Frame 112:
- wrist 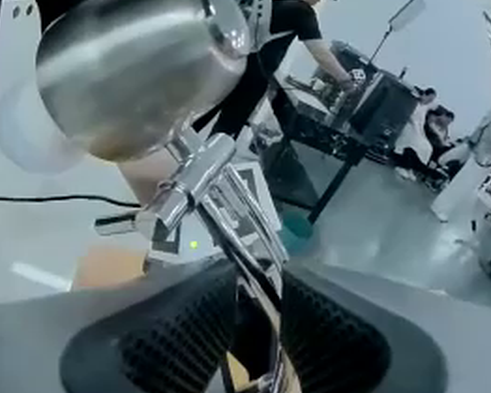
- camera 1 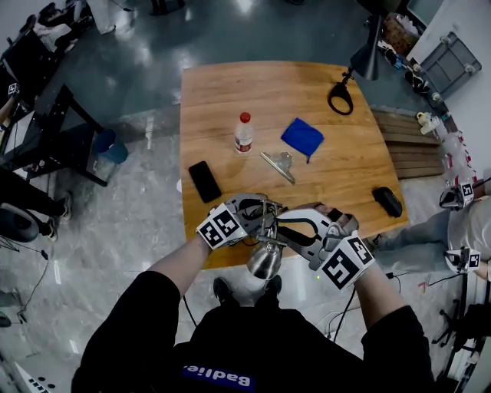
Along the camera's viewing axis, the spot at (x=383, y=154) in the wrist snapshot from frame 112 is 11.2 ft out.
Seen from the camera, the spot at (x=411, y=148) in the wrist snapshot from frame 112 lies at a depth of 11.1 ft.
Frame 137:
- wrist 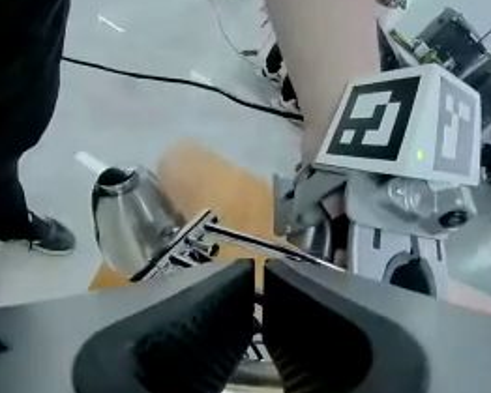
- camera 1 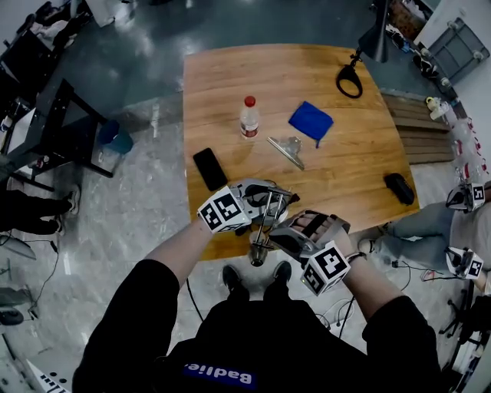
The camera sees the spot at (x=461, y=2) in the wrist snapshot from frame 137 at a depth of 5.7 ft.
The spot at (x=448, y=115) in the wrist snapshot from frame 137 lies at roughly 0.4 ft from the camera.
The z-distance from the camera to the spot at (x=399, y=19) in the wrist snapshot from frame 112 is 6.5 ft.
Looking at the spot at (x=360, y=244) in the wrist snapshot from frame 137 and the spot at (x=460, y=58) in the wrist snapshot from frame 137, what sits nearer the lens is the spot at (x=360, y=244) in the wrist snapshot from frame 137.
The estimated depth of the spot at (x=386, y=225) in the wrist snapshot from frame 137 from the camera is 0.5 ft.
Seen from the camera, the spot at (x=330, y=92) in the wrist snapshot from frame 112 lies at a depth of 6.8 ft.
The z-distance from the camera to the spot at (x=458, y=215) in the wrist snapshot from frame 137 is 0.5 ft.
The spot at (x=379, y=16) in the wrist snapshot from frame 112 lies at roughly 7.6 ft from the camera.
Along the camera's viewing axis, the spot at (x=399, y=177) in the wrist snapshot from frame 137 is 0.4 ft out.
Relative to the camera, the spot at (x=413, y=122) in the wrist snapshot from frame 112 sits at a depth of 10.6 ft.
